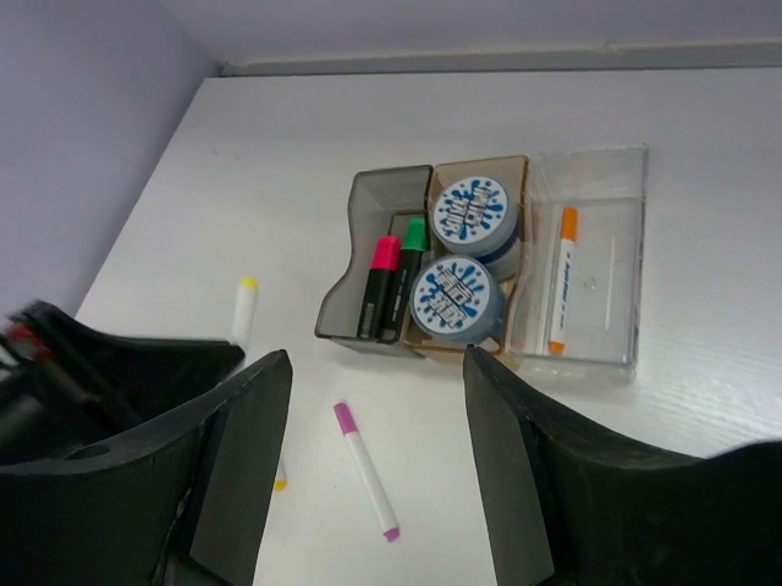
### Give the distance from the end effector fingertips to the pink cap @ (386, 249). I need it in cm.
31

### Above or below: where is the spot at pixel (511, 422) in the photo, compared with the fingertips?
below

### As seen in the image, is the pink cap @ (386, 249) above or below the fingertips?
above

